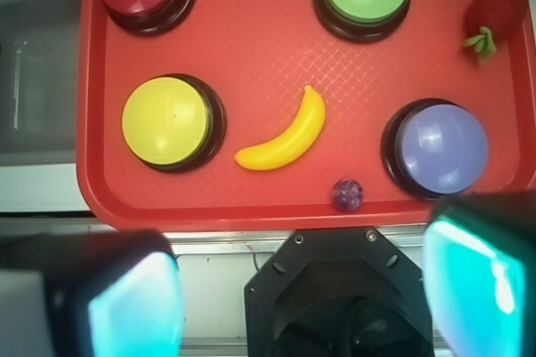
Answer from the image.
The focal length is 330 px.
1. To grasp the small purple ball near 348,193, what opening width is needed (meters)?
0.026 meters.
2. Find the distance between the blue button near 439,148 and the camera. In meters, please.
0.257 meters.
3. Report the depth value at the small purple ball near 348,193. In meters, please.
0.275 meters.
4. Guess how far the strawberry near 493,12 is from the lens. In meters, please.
0.272 meters.
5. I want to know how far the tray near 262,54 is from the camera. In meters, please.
0.300 meters.
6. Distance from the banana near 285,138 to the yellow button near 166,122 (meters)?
0.095 meters.
